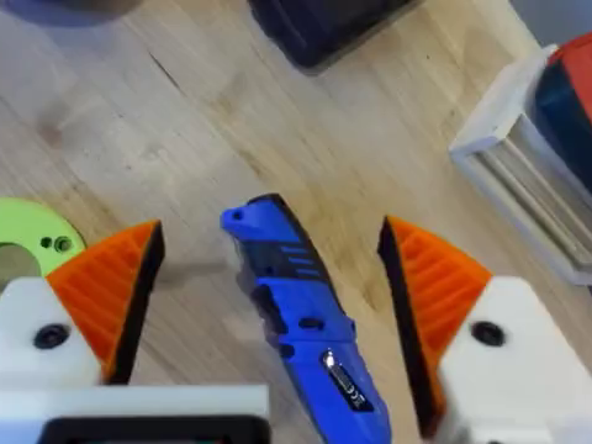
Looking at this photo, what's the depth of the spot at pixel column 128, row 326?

Around 131 mm

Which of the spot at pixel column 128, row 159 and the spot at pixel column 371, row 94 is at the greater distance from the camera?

The spot at pixel column 371, row 94

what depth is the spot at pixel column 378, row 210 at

Around 365 mm

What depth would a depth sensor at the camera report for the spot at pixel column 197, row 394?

Around 96 mm

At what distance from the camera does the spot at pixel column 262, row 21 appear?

Around 336 mm

